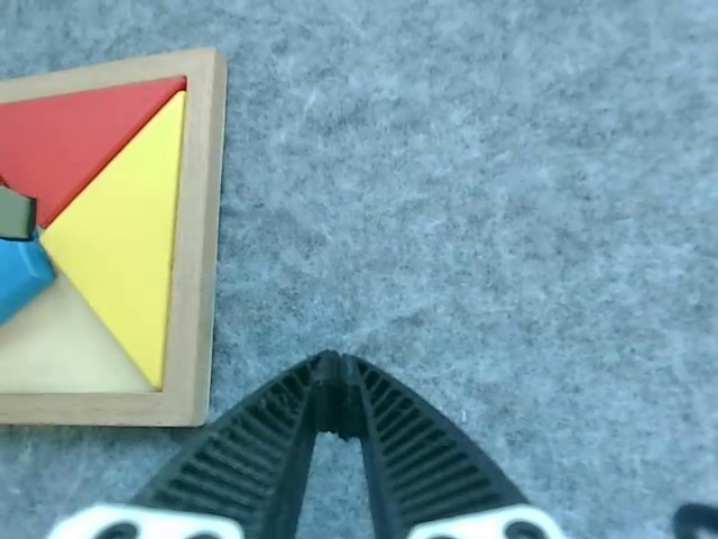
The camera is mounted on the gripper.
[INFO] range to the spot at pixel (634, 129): 140 millimetres
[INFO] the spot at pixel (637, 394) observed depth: 128 millimetres
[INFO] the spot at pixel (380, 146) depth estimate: 155 millimetres
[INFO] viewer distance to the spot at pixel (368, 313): 145 millimetres
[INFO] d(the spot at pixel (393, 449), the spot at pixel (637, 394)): 72 millimetres
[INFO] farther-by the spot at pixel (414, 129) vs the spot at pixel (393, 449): 61 millimetres
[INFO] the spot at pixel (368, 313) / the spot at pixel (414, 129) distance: 57 millimetres
